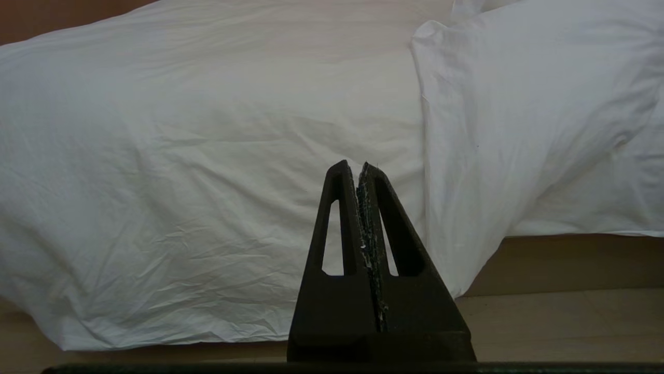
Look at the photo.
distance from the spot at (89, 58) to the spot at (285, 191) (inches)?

17 in

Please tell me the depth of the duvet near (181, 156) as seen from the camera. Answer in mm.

507 mm

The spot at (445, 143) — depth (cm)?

49 cm

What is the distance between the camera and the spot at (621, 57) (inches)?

19 in

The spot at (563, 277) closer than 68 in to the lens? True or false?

true

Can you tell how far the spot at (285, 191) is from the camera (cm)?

53 cm

